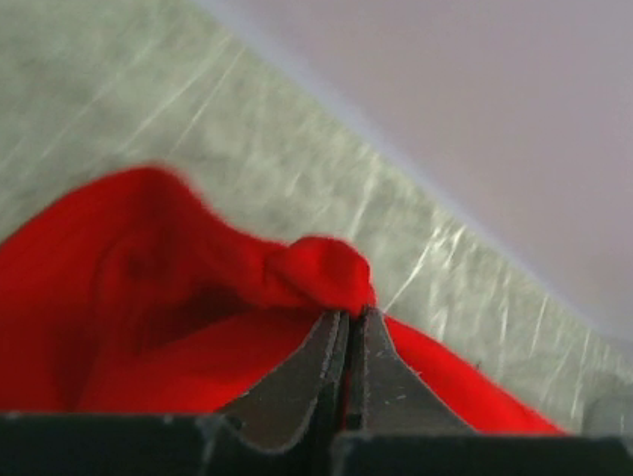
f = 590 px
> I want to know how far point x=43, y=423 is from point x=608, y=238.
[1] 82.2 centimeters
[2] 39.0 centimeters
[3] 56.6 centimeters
2
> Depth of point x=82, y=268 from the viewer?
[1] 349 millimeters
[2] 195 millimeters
2
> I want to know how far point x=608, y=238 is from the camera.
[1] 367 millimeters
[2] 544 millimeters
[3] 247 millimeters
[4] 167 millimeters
1
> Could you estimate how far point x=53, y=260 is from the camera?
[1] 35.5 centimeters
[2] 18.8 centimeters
2
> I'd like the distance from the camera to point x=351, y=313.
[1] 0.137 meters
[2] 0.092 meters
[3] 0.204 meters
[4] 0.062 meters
1
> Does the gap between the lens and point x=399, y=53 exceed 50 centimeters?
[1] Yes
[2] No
2
